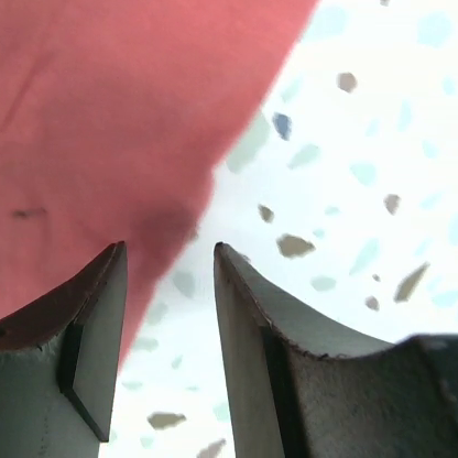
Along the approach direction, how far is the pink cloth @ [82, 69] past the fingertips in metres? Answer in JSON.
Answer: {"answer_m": 0.044}
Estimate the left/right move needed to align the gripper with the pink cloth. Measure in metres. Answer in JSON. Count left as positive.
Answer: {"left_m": 0.029}
